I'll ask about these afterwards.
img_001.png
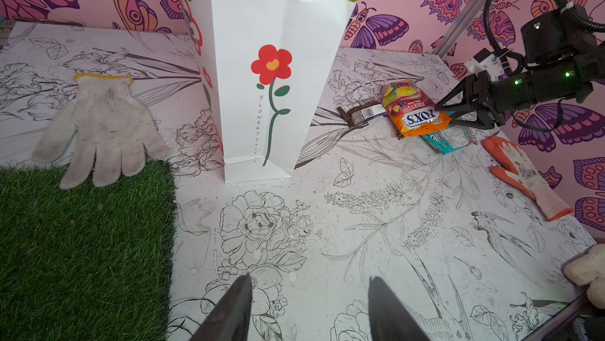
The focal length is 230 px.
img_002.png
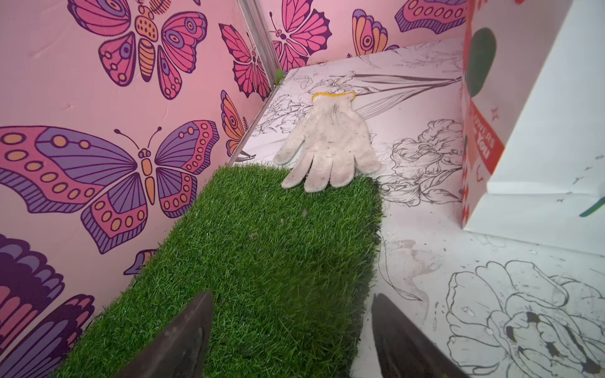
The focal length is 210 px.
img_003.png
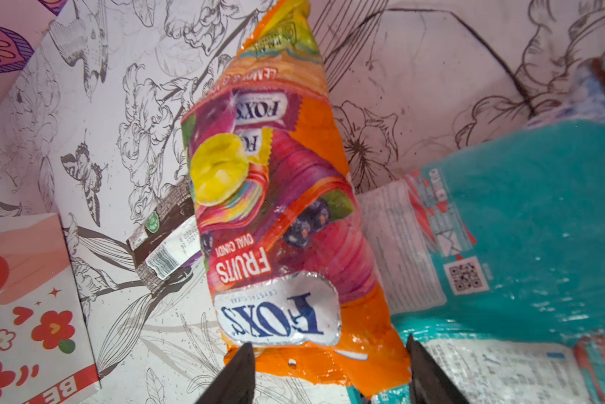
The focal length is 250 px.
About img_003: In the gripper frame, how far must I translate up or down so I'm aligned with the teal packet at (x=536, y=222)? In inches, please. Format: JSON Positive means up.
{"up_in": 1.9}
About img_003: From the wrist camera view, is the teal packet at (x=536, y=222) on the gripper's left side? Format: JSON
{"estimate": false}
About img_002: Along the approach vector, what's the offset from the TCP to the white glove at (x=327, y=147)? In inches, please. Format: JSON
{"estimate_in": 9.3}
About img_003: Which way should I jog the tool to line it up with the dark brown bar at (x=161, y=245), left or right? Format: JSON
{"estimate": "left"}
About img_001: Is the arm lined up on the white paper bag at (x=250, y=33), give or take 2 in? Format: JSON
{"estimate": false}
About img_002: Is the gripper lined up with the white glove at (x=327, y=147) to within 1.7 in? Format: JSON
{"estimate": false}
